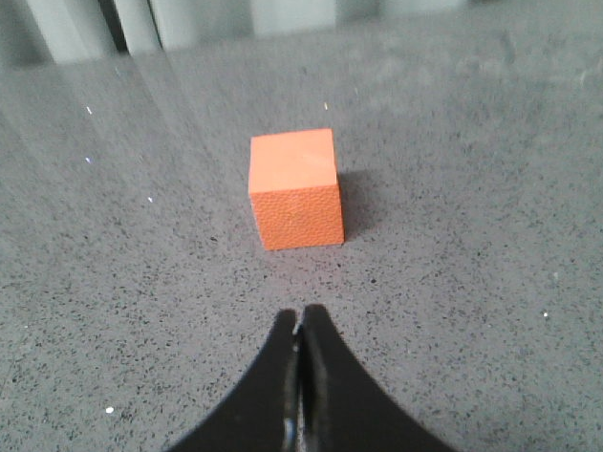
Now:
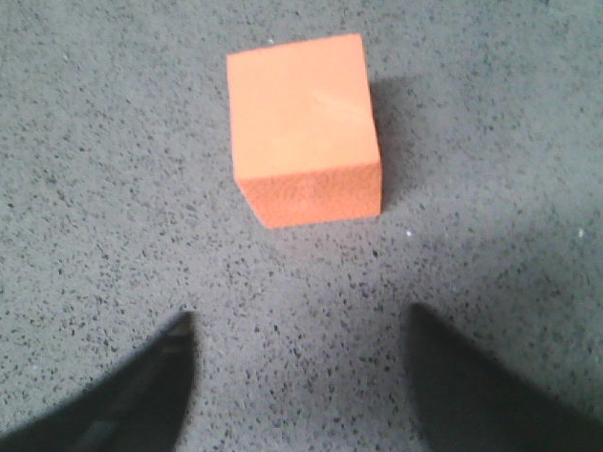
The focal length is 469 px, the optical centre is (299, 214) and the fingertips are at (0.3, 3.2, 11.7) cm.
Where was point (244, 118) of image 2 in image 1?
[258, 164]
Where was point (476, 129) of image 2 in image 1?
[410, 198]
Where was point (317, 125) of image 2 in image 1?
[301, 167]
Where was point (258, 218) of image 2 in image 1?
[260, 238]
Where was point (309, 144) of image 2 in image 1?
[295, 176]
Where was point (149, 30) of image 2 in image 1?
[200, 144]
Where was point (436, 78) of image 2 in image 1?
[386, 171]
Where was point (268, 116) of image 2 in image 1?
[272, 163]
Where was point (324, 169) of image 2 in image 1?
[303, 188]
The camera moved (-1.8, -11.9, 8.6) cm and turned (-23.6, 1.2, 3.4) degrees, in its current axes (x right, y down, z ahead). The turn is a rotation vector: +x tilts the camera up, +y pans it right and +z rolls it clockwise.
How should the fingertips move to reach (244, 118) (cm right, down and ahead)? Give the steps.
Same point in image 1: (258, 164)
Lens distortion: small
Corrected for the turn = (258, 164) rotated by (23.6, -1.2, -3.4) degrees = (232, -50)
Parallax in y = -50 - 118 = -168 px
Pixels from centre = -50 - 214 = -264 px
Depth = (focal length * move down - pixels from centre * move ahead) / parallax = (469 * (-11.9) - (-264) * 8.6) / (-168) = (-5581.1 - (-2270.4)) / (-168) = -3310.7 / (-168) = 19.7 cm
Right of the camera = (x - centre x) * depth / focal length = (244 - 299) * 19.7 / 469 = -2.3 cm
Down from the camera = (y - centre y) * depth / focal length = (118 - 214) * 19.7 / 469 = -4.0 cm
Offset = (right, down, depth) - fingertips = (-2.3, -4.0, 19.7) - (0.3, 3.2, 11.7) = (-2.6, -7.2, 8.0) cm
If I closed now, would that point be between the fingertips? no
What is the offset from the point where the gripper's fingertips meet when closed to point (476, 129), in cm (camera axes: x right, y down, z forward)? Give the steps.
Same point in image 1: (410, 198)
Lens distortion: small
Corrected for the turn = (410, 198) rotated by (23.6, -1.2, -3.4) degrees = (404, -17)
Parallax in y = -17 - 129 = -146 px
Pixels from centre = -17 - 214 = -231 px
Depth = (focal length * move down - pixels from centre * move ahead) / parallax = (469 * (-11.9) - (-231) * 8.6) / (-146) = (-5581.1 - (-1986.6)) / (-146) = -3594.5 / (-146) = 24.6 cm
Right of the camera = (x - centre x) * depth / focal length = (476 - 299) * 24.6 / 469 = 9.3 cm
Down from the camera = (y - centre y) * depth / focal length = (129 - 214) * 24.6 / 469 = -4.5 cm
Offset = (right, down, depth) - fingertips = (9.3, -4.5, 24.6) - (0.3, 3.2, 11.7) = (9.0, -7.7, 12.9) cm
If I closed now, would that point be between the fingertips? no
